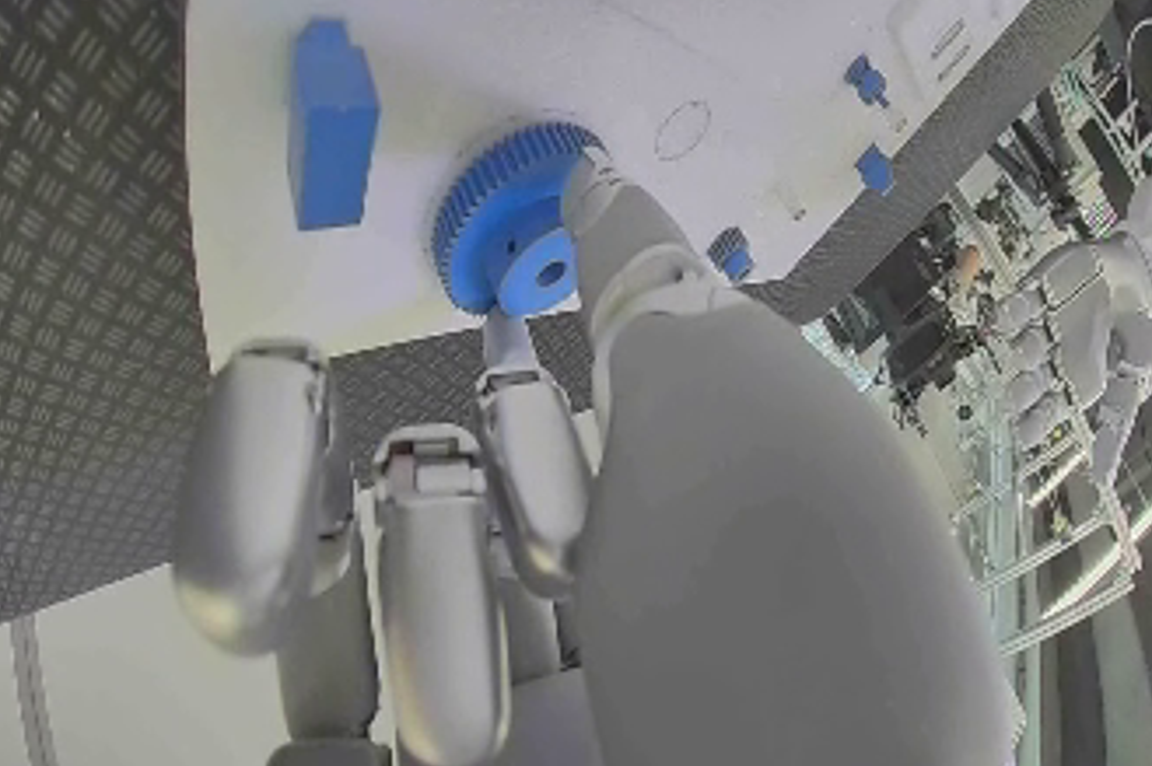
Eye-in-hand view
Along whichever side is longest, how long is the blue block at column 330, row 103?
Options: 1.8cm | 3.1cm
3.1cm
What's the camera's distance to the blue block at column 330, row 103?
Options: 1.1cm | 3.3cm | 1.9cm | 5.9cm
5.9cm
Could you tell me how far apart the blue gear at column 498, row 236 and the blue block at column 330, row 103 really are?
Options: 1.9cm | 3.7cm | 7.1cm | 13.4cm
7.1cm
